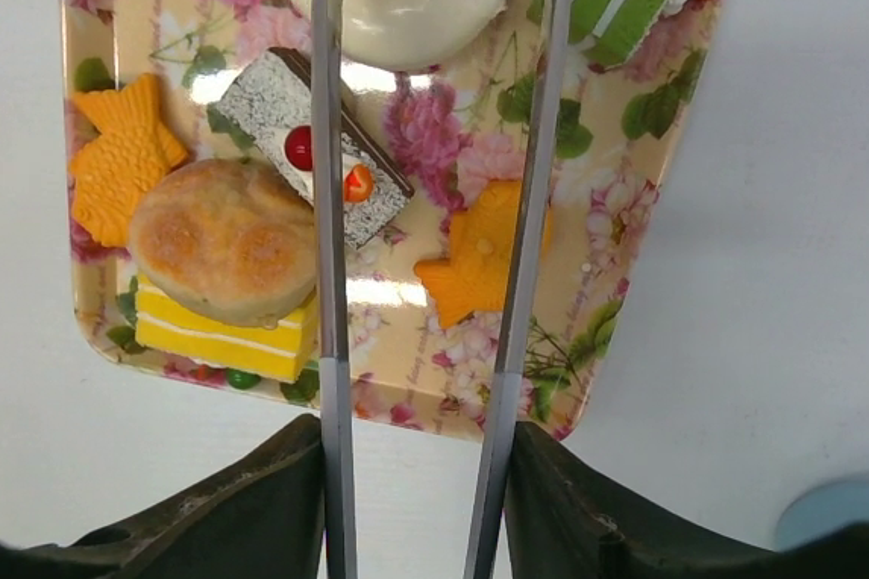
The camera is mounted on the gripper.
Question: The yellow cake at (x=223, y=340) stays where it is. Does the white cake at (x=399, y=23) need to be moved left or right to reach it?
Answer: left

Question: Judging by the camera view, is the light-blue cup at (x=854, y=508) farther away than 50 centimetres from the gripper's fingertips, straight-line? Reply YES or NO.
Answer: NO

Question: quick one: gripper goes right, does it move away from the orange star at (x=467, y=266)? Reply YES or NO.
Answer: NO

Question: Which side of the image would the orange fish biscuit at (x=123, y=152) move toward on its way to the light-blue cup at (x=854, y=508), the left or the right?
Answer: right

Question: The orange star at (x=467, y=266) is the goal: which vertical direction on screen gets the light-blue cup at (x=854, y=508) there?
Answer: up

Question: The orange fish biscuit at (x=123, y=152) doesn't move. Which direction in the frame, up or down, does the light-blue cup at (x=854, y=508) have to travel to reach it?
Answer: up

